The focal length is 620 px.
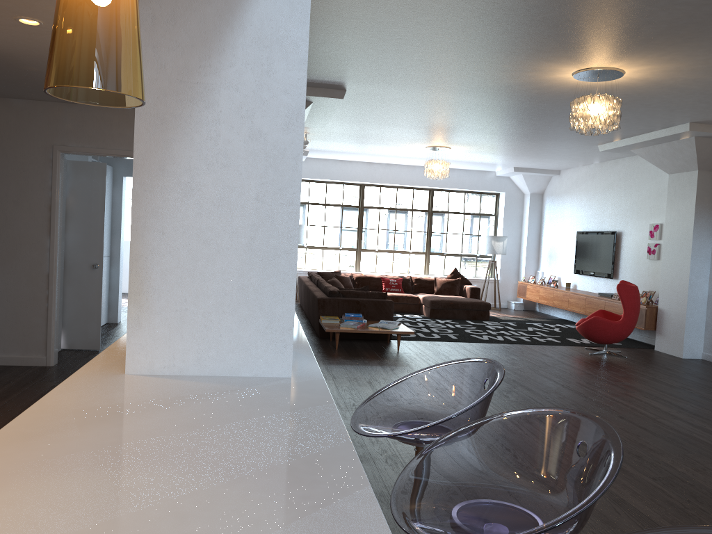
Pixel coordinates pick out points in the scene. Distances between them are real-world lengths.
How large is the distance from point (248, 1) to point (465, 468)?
174cm

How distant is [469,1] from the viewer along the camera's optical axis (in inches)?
160

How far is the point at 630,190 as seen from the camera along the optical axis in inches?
404

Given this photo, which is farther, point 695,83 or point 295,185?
point 695,83

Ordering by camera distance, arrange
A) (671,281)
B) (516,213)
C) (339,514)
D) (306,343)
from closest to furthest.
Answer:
1. (339,514)
2. (306,343)
3. (671,281)
4. (516,213)

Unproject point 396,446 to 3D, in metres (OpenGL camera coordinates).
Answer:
(0.28, -1.22, -4.19)

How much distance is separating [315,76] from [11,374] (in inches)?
157

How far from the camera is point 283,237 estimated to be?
7.51 feet

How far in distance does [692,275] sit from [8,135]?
8305 mm

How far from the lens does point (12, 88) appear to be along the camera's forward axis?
17.3 feet

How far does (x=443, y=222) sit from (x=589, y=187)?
132 inches

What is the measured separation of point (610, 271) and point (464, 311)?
2.58 m

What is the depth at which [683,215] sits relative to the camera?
334 inches

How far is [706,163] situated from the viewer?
815 centimetres

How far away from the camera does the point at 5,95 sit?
5600 millimetres

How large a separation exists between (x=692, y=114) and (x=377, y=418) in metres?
6.53

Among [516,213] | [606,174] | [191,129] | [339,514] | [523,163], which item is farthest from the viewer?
[516,213]

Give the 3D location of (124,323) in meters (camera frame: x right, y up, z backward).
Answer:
(-3.24, -0.80, -8.65)

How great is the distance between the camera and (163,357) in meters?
2.25

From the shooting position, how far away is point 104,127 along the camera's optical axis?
231 inches

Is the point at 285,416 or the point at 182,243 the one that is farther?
the point at 182,243

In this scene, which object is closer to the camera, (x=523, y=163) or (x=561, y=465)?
(x=561, y=465)

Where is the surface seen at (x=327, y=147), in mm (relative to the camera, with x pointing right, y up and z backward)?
(-528, 2181, -11279)
